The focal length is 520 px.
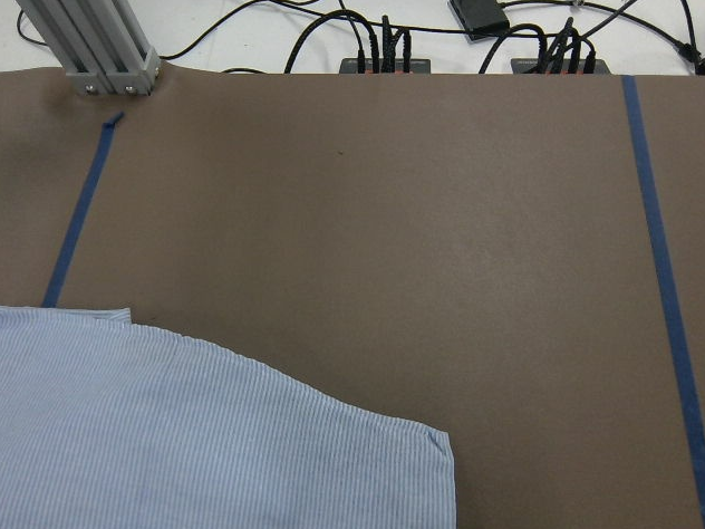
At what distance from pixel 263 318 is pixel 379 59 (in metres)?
0.330

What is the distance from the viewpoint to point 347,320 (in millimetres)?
325

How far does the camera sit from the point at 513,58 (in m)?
0.539

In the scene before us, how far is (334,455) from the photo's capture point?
0.283 meters

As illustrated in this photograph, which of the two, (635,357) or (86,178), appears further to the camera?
(86,178)

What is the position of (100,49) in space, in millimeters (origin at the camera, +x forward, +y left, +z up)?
(377, 184, 157)

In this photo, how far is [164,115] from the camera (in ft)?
1.340

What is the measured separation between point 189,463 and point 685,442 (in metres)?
0.275

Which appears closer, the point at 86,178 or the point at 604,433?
the point at 604,433

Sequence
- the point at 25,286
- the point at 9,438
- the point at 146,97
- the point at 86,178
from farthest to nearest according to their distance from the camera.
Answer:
the point at 146,97, the point at 86,178, the point at 25,286, the point at 9,438

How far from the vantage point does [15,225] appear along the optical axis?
1.214 ft

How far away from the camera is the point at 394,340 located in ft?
1.040

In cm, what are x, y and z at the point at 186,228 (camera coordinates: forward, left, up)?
(36.2, 11.6, 2.5)

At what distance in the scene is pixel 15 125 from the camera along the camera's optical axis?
1.359ft

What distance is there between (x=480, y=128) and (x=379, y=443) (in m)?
0.238

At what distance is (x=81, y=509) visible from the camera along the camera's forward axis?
11.09 inches

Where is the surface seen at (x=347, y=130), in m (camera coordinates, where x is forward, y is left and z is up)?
(0.393, 0.004, 0.102)

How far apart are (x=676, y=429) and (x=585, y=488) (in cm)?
6.3

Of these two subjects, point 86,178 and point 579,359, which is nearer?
point 579,359

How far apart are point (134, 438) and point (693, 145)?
0.419 m

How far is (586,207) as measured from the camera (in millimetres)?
350

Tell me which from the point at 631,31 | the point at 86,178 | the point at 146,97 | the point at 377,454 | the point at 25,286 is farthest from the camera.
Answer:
the point at 631,31

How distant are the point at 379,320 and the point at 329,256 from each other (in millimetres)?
57
